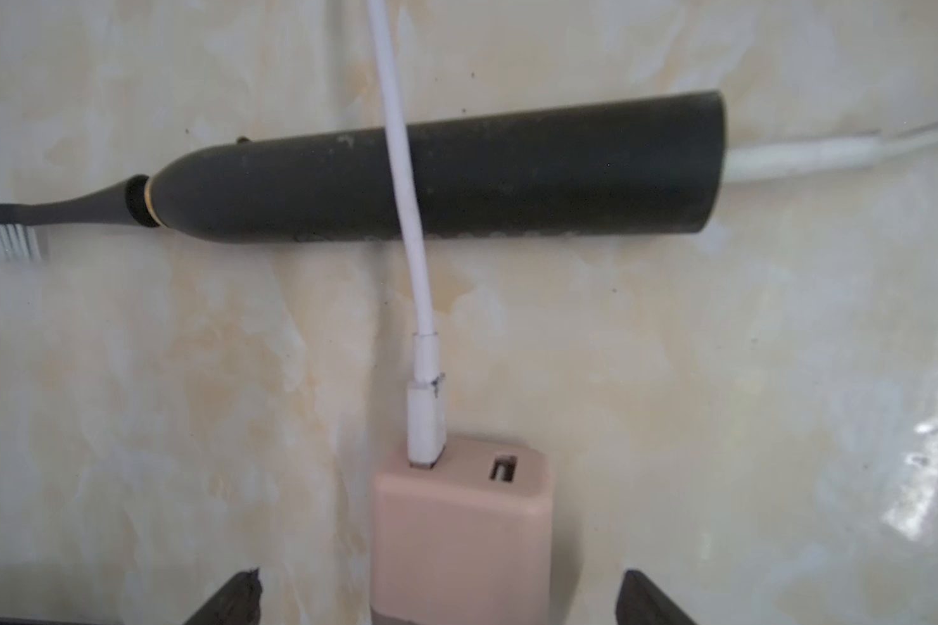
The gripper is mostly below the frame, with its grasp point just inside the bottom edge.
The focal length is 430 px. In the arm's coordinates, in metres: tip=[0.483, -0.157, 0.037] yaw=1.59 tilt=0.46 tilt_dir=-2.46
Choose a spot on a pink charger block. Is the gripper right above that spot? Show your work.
Pink charger block: pixel (458, 565)
Where the gripper would land: (441, 597)
Gap right in the picture ≈ 0.004 m
Gap up in the picture ≈ 0.009 m
Picture right, in the arm's axes = (cos(yaw), sin(yaw)) = (cos(1.59), sin(1.59)) = (-0.019, 1.000)
Picture up, in the arm's axes = (-sin(yaw), cos(yaw)) = (-1.000, -0.019)
Move = gap right × picture right + gap up × picture up = 0.004 × (-0.019, 1.000) + 0.009 × (-1.000, -0.019) = (-0.009, 0.004) m
Goal = tip + move = (0.483, -0.157) + (-0.009, 0.004) = (0.474, -0.153) m
Length of the move = √((-0.009)² + 0.004²) = 0.010 m
Lined up (within 0.02 m)? 0.010 < 0.02, so yes
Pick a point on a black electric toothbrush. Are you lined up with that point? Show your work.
Black electric toothbrush: pixel (430, 184)
Where the gripper would land: (441, 597)
Gap right in the picture ≈ -0.003 m
Gap up in the picture ≈ 0.085 m
Picture right, in the arm's axes = (cos(yaw), sin(yaw)) = (cos(1.59), sin(1.59)) = (-0.019, 1.000)
Picture up, in the arm's axes = (-sin(yaw), cos(yaw)) = (-1.000, -0.019)
Move = gap right × picture right + gap up × picture up = -0.003 × (-0.019, 1.000) + 0.085 × (-1.000, -0.019) = (-0.085, -0.005) m
Goal = tip + move = (0.483, -0.157) + (-0.085, -0.005) = (0.398, -0.162) m
Length of the move = √((-0.085)² + (-0.005)²) = 0.085 m
Lined up (within 0.02 m)? 0.085 ≥ 0.02, so no
